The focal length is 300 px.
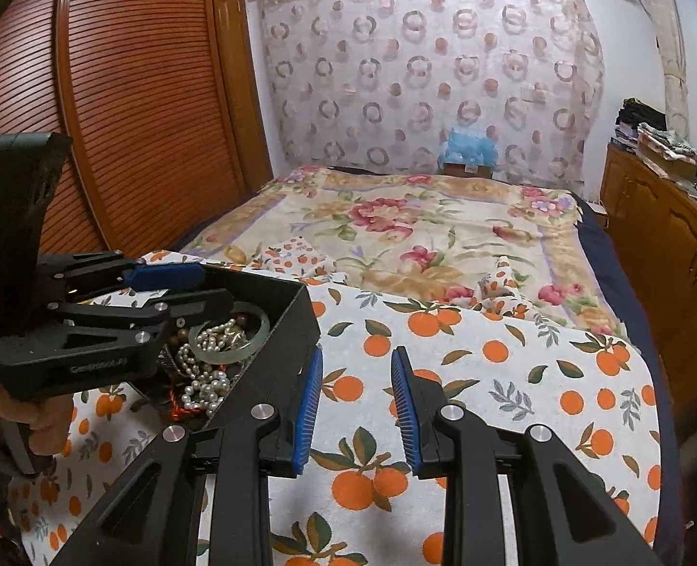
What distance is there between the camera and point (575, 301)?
57.8cm

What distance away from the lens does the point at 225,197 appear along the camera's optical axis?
1.214 m

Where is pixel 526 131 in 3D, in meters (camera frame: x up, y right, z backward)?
(0.951, 1.108, -1.429)

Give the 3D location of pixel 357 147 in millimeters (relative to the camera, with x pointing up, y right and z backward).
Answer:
(958, 60, -1953)

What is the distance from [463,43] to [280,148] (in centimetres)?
157.3

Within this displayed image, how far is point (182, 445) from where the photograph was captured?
0.202 feet

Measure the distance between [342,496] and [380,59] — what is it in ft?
6.810

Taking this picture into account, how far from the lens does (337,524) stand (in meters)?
0.129

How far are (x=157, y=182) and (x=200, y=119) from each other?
0.335m

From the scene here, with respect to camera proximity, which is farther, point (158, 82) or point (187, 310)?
point (158, 82)

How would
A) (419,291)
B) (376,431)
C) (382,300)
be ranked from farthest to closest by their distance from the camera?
(419,291) → (382,300) → (376,431)

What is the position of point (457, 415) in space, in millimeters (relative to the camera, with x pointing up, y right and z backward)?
(-38, 31, -74)

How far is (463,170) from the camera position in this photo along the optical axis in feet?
5.243

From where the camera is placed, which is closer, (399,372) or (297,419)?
(297,419)

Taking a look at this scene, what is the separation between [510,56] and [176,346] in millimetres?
2042

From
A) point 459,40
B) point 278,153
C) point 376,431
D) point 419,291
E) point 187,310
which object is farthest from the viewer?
point 278,153

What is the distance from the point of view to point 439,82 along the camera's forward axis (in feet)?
4.869

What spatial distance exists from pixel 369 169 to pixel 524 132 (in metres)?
1.118

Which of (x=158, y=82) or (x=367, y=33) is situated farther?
(x=367, y=33)

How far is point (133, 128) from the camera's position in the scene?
69.9cm

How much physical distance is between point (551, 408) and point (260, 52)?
247.2cm

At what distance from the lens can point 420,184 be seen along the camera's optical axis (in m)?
1.193

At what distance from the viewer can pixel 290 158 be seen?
7.157 ft
